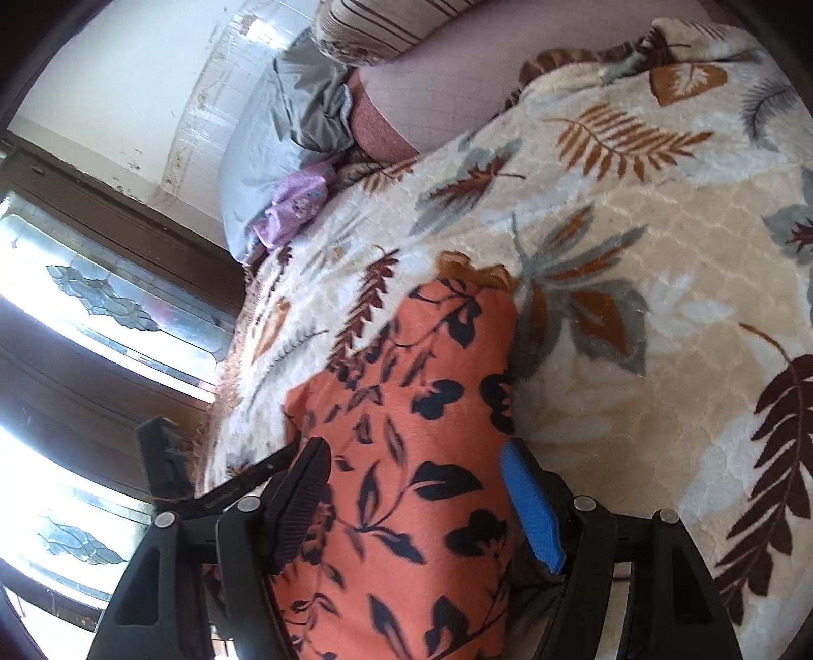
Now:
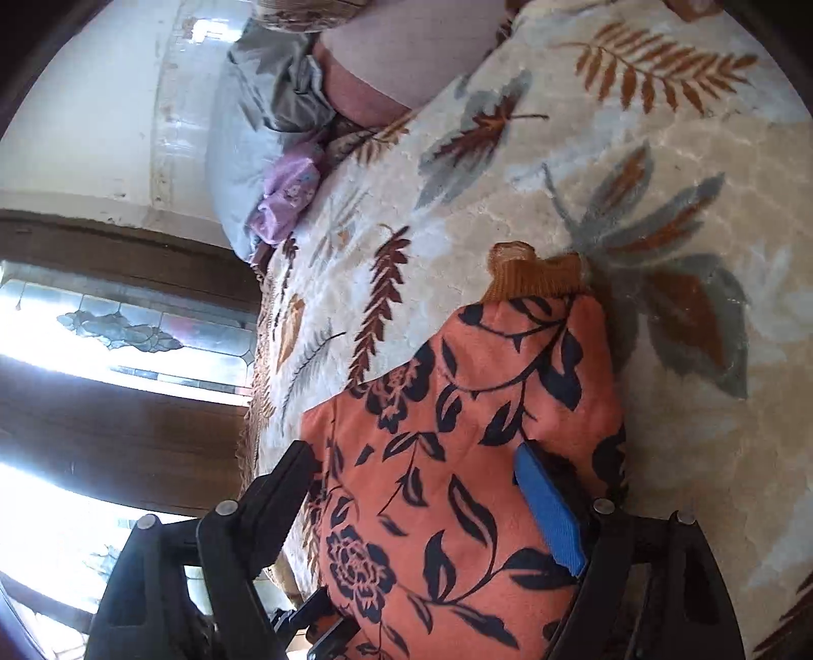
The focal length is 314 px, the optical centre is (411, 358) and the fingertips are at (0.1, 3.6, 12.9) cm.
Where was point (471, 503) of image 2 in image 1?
[396, 433]
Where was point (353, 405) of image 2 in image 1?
[329, 378]
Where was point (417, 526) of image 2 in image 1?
[360, 461]
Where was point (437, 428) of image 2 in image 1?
[380, 380]
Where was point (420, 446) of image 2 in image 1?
[370, 396]
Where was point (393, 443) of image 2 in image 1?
[353, 399]
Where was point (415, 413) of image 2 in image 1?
[370, 372]
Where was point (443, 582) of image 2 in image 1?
[370, 508]
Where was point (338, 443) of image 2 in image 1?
[313, 409]
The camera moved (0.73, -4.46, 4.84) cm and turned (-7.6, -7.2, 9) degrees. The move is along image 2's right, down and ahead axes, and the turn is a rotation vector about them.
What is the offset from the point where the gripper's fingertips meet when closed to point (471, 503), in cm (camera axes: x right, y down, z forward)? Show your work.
Same point in image 1: (396, 433)
Lens distortion: too large to triangulate
Estimated depth ≈ 11.7 cm
Right of the camera ≈ 2.4 cm
Down from the camera ≈ 6.0 cm
Offset = (right, down, depth) - fingertips = (2.4, 6.0, 11.7) - (0.1, 3.6, 12.9) = (2.3, 2.4, -1.2) cm
Would closing now pinch that exact spot? no
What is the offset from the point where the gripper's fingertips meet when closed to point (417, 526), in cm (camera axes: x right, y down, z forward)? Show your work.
Same point in image 1: (360, 461)
Lens distortion: too large to triangulate
Estimated depth ≈ 13.5 cm
Right of the camera ≈ 0.3 cm
Down from the camera ≈ 8.1 cm
Offset = (right, down, depth) - fingertips = (0.3, 8.1, 13.5) - (0.1, 3.6, 12.9) = (0.2, 4.5, 0.6) cm
Would closing now pinch that exact spot? no
